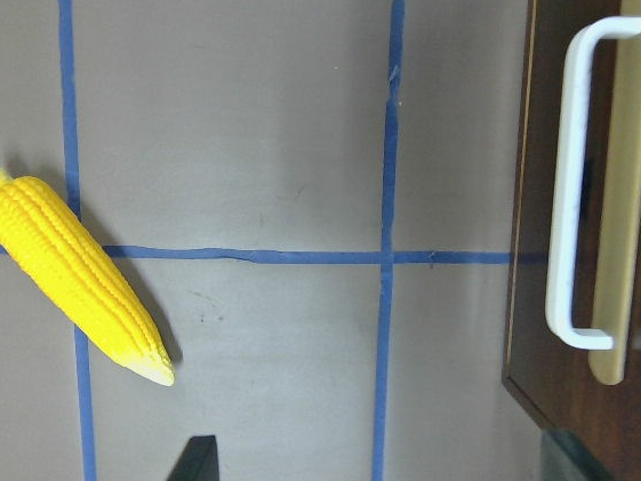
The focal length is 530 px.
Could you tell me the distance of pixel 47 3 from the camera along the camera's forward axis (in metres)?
0.39

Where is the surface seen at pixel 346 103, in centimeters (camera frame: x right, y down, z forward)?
(2.0, -10.5, 41.0)

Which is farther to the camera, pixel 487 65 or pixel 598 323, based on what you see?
pixel 487 65

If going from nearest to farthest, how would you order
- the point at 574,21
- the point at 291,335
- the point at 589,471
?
1. the point at 589,471
2. the point at 574,21
3. the point at 291,335

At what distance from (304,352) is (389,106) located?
0.21 meters

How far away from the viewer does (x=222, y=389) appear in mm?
442

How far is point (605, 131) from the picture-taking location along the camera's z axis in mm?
272

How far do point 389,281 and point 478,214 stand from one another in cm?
9.0

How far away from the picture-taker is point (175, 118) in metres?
0.41

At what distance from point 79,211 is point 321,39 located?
0.748 feet

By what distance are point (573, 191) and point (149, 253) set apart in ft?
1.01

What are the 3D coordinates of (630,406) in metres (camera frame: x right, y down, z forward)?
(0.157, 0.084, 0.262)

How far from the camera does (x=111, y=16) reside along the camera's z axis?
0.40 m

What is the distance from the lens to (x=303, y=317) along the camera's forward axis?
0.43 metres

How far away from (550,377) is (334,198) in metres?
0.20

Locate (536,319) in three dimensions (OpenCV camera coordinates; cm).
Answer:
(15.7, 5.7, 37.9)

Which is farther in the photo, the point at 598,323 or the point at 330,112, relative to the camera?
the point at 330,112

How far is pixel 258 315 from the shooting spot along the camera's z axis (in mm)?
433

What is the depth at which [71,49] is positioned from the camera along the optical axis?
0.40 m

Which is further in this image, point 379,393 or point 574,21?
point 379,393

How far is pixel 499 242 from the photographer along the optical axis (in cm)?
43.0

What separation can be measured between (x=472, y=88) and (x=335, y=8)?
4.74 inches

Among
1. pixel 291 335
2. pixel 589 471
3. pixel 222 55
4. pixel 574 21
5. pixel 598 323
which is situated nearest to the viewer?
pixel 589 471
